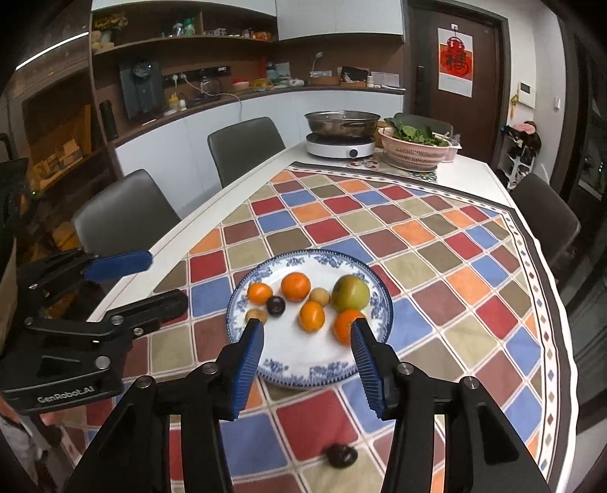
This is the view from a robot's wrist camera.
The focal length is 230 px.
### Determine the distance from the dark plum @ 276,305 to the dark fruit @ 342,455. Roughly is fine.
Looks like 19 centimetres.

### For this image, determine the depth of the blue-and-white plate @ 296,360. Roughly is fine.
25 centimetres from the camera.

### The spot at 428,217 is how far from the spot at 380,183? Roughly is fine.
Close to 18 centimetres.

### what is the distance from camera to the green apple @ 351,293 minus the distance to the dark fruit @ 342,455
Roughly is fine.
By about 12 centimetres.

